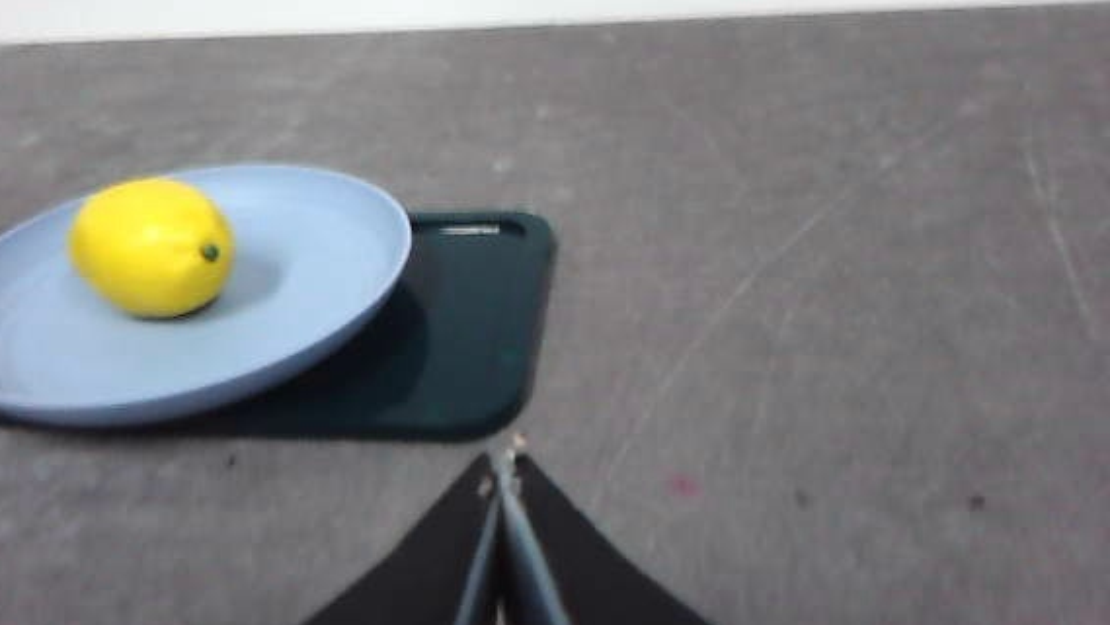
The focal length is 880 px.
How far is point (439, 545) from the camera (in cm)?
9.8
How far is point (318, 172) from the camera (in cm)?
44.1
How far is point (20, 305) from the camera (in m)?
0.384
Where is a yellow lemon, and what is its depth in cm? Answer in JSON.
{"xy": [149, 239], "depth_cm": 34.8}
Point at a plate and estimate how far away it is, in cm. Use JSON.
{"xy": [14, 333], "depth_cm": 37.0}
